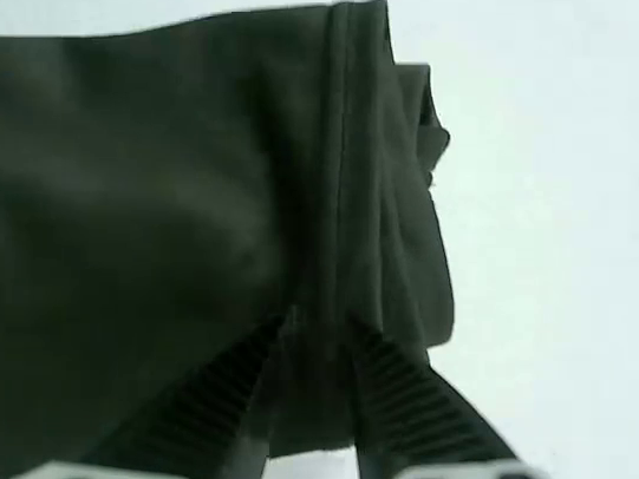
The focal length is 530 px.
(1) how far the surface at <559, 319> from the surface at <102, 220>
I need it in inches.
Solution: 7.7 inches
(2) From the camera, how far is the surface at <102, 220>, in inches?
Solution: 6.2 inches
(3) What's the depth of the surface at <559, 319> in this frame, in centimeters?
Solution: 24.2 centimeters
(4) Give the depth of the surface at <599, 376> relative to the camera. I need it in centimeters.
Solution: 24.1 centimeters
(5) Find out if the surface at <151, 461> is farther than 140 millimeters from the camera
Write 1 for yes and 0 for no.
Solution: 0
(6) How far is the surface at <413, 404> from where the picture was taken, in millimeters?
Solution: 99 millimeters
